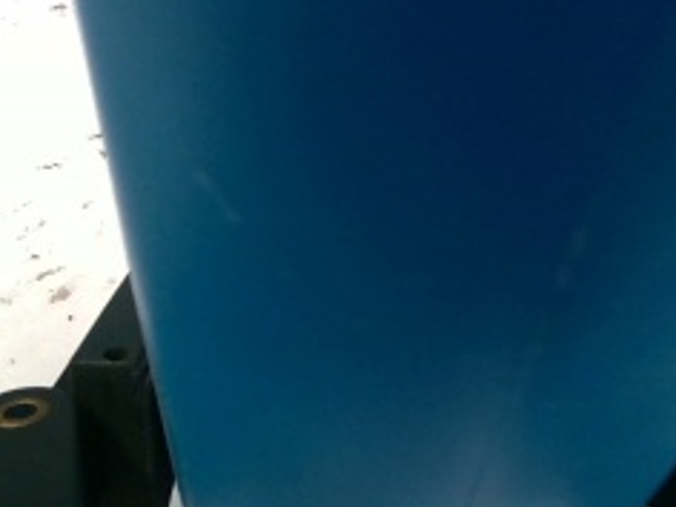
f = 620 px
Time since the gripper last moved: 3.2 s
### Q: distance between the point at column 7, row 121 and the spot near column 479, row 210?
24.5 cm

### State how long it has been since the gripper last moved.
3.2 seconds

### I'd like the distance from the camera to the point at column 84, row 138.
23.1 cm

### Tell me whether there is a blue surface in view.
Yes, a smooth blue surface is in view.

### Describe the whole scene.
A smooth, slightly glossy blue surface fills most of the view, with a few faint marks on it. To the left is a bright white area with scattered dark specks, and a black part with a brass-coloured ring sits at the lower left.

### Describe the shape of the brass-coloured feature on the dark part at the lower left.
It is a round ring, seen at an angle so it looks oval.

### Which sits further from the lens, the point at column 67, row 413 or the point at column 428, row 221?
The point at column 67, row 413

